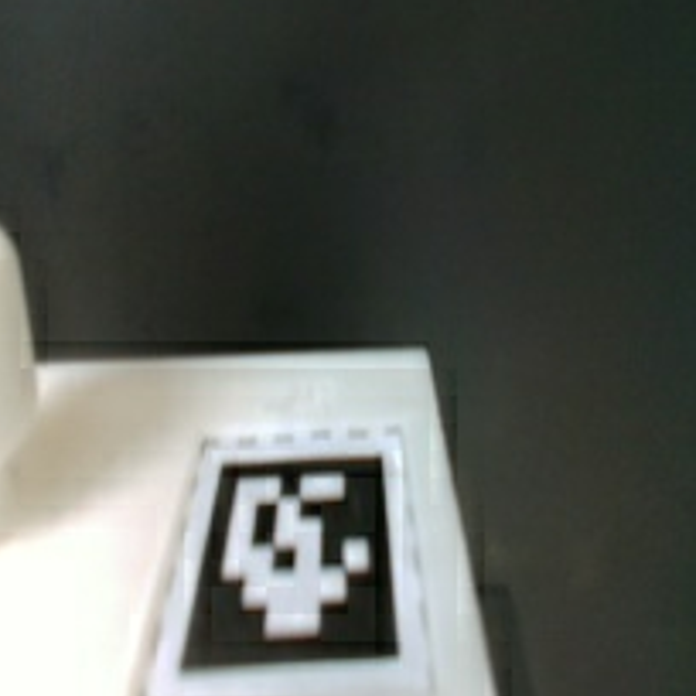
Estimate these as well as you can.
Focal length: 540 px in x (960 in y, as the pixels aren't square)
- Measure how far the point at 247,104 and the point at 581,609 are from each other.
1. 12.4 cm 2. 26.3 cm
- 1
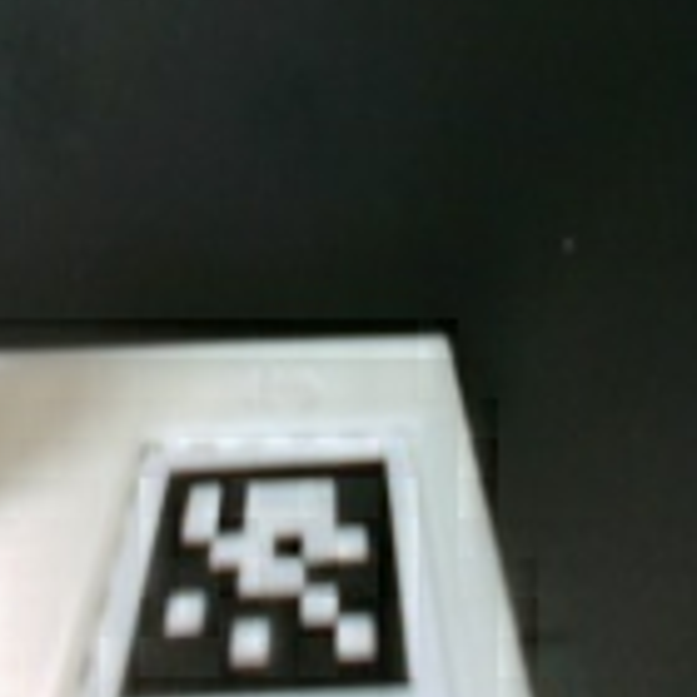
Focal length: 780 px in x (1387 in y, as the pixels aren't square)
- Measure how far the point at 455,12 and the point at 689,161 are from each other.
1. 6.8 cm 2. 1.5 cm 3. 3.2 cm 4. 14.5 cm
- 3
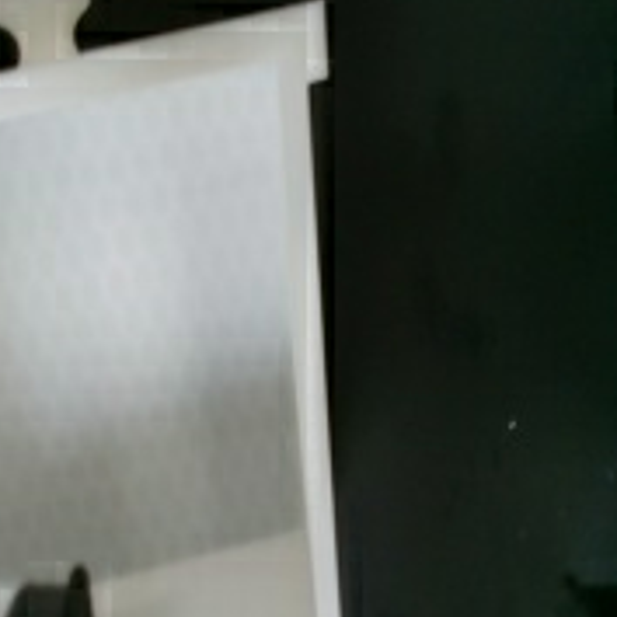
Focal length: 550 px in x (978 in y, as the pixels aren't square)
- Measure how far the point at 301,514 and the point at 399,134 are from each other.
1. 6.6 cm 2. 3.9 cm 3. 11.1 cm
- 1
